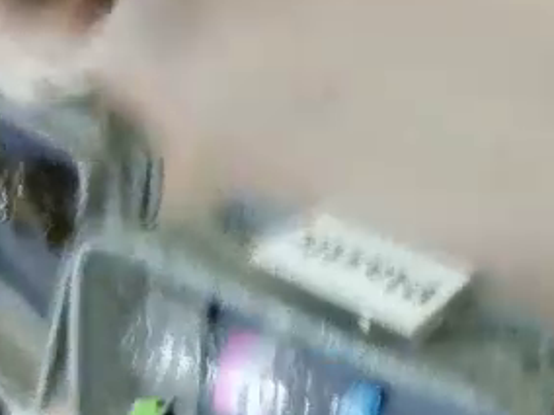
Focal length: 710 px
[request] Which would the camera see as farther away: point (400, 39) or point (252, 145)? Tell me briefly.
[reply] point (252, 145)
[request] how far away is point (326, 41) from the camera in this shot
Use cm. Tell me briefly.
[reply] I'd say 44.6 cm.
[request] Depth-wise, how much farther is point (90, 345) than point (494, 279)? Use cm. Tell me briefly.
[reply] Something like 5.9 cm.
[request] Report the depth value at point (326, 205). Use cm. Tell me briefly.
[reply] Its depth is about 44.7 cm.
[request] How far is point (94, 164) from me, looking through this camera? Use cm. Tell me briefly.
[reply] 48.0 cm or so.
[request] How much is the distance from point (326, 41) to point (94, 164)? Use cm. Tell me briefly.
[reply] roughly 18.0 cm
